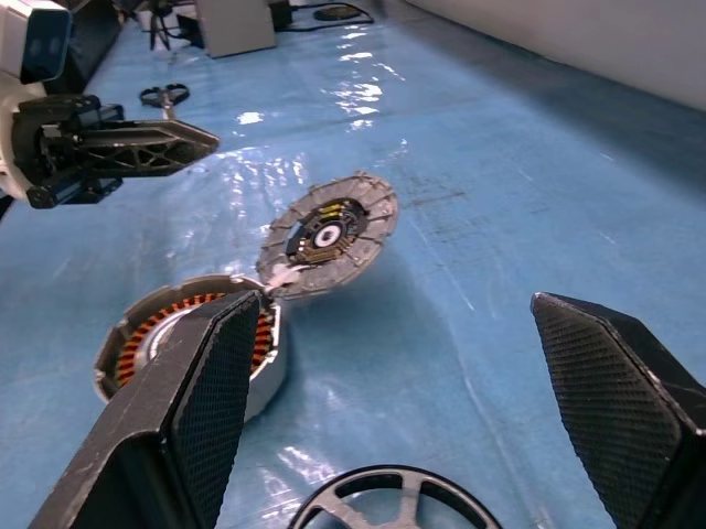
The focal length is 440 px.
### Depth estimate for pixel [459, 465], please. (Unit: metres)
0.185 metres

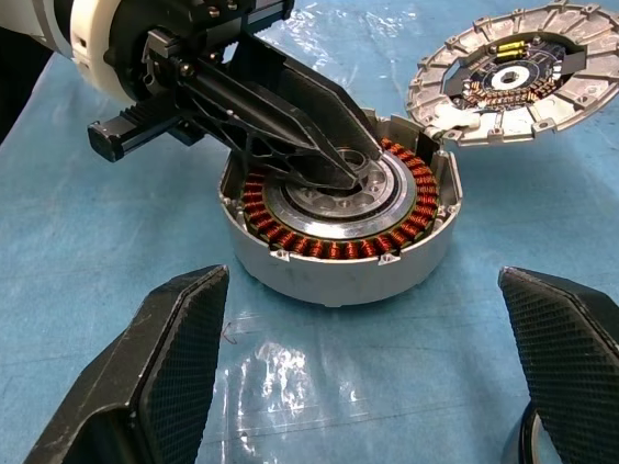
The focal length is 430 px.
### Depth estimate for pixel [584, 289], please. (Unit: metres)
0.079 metres

